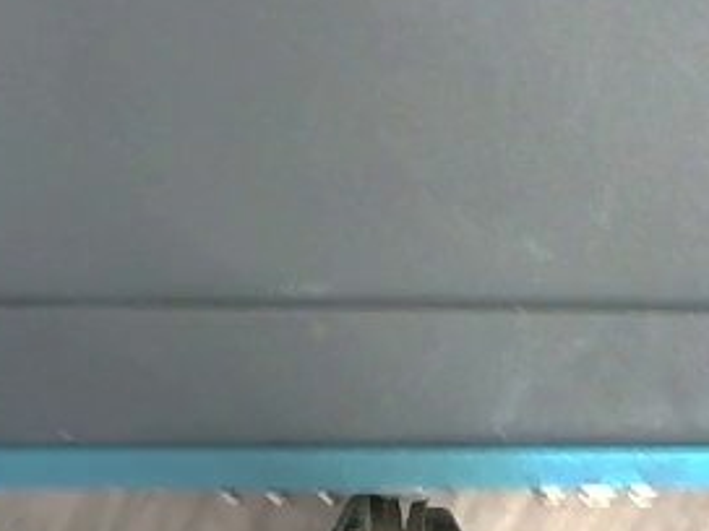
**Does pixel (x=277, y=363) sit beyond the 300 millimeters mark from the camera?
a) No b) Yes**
a

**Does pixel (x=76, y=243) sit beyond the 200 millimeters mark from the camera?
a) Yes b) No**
b

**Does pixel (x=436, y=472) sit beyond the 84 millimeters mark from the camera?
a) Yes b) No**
a

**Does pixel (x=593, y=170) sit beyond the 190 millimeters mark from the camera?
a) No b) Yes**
a

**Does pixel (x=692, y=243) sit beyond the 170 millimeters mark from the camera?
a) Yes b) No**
b

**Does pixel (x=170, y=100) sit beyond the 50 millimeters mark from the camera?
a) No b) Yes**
b

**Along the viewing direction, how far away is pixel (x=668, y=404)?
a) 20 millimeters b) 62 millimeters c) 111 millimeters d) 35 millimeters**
c

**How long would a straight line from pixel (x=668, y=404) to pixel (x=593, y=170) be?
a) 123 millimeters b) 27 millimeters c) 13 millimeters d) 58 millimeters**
b

